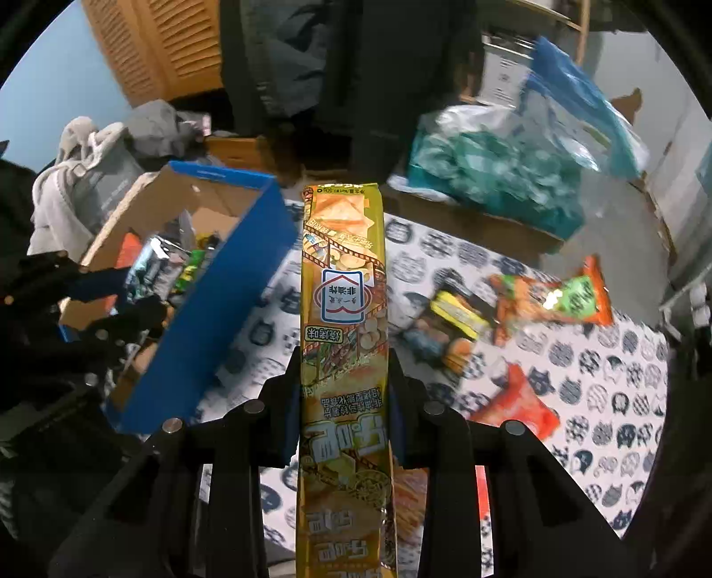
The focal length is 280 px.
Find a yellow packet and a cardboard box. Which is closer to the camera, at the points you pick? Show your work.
Yellow packet: at (345, 492), depth ≈ 8.2 cm
Cardboard box: at (216, 291), depth ≈ 24.6 cm
Depths: 8.2 < 24.6
Closer: yellow packet
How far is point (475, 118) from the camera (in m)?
0.416
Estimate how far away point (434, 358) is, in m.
0.261
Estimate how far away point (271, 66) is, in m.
0.413
